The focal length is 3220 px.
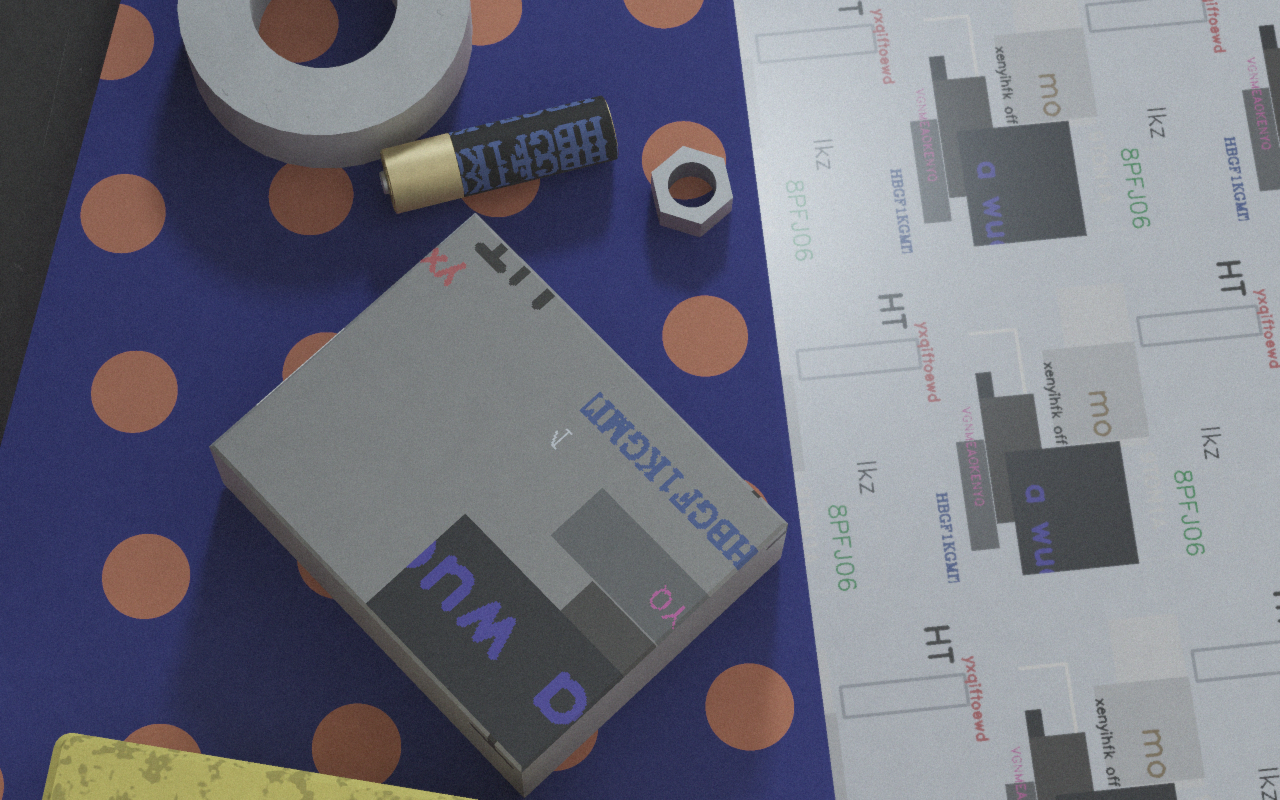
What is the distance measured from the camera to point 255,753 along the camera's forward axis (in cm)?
66.6

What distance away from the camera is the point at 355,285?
69.7 centimetres

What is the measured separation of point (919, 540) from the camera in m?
1.461

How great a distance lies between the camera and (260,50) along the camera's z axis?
69.3 cm

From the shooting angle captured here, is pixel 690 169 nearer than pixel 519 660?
No

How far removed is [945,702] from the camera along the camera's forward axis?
143.8 centimetres

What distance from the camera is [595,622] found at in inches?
25.43

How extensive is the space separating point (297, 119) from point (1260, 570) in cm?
85.9

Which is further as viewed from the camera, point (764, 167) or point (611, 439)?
point (764, 167)

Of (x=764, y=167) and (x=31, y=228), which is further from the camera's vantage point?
(x=764, y=167)

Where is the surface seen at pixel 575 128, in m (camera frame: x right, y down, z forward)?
(-0.014, -0.058, 0.694)

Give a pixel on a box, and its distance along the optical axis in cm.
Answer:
(500, 502), 65.3 cm

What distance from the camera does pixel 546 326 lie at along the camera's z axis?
66.5 centimetres

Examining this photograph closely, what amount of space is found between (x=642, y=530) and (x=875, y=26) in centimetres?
91.6

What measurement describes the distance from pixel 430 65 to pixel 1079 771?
2.659 ft

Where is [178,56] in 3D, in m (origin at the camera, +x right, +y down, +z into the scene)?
(-0.102, -0.076, 0.713)

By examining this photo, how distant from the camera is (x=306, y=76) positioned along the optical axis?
0.691 metres

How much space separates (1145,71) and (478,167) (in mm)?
891
